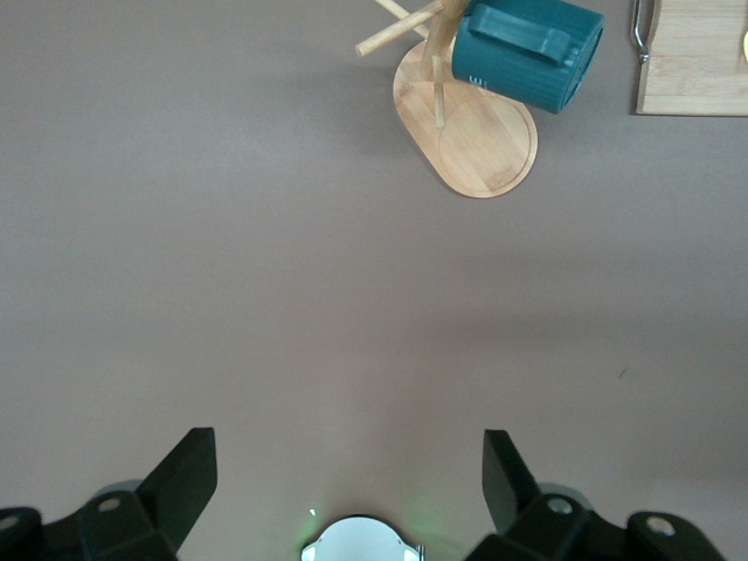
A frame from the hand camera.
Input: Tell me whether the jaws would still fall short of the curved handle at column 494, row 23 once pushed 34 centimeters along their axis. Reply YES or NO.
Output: NO
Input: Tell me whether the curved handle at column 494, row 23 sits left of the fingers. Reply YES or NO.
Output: NO
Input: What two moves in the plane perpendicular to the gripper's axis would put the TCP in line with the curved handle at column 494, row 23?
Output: 9.6 centimeters right and 23.9 centimeters up
